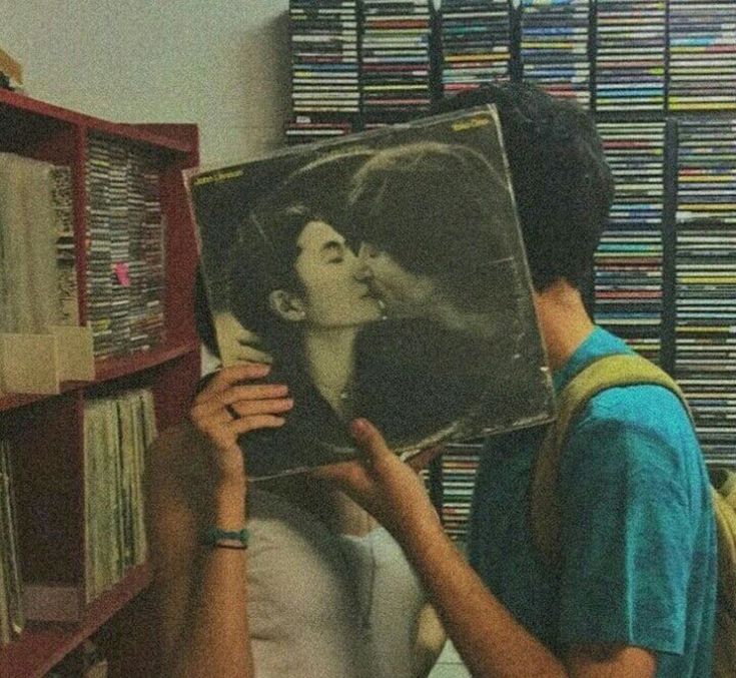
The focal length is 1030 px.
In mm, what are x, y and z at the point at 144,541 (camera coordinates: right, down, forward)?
(-444, 402, 2047)

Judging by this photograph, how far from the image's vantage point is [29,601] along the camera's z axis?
1682 millimetres

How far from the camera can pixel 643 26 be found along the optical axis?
213 centimetres

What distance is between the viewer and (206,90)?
2404 mm

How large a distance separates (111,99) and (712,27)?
53.3 inches

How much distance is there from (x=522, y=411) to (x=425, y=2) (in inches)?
58.9

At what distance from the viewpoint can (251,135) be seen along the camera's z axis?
239cm

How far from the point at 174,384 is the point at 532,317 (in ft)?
5.10

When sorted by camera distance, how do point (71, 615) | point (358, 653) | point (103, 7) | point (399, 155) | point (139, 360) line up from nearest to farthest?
point (399, 155) < point (358, 653) < point (71, 615) < point (139, 360) < point (103, 7)

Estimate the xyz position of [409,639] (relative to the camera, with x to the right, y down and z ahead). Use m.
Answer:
(0.05, 0.35, 1.21)

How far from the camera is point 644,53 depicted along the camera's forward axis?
2145 millimetres

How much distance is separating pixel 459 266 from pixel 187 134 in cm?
157

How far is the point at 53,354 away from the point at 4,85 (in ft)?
1.69

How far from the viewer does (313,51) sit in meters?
2.19

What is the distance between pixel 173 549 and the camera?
107 centimetres

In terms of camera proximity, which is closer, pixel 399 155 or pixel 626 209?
pixel 399 155

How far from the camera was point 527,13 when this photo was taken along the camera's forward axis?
2135 millimetres

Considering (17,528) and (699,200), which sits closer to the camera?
(17,528)

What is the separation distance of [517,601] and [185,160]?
1639 millimetres

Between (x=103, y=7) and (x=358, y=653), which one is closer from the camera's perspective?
(x=358, y=653)

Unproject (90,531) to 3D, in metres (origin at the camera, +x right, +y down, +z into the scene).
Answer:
(-0.50, 0.34, 1.84)

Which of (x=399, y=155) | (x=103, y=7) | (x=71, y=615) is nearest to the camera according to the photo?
(x=399, y=155)

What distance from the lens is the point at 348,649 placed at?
114cm
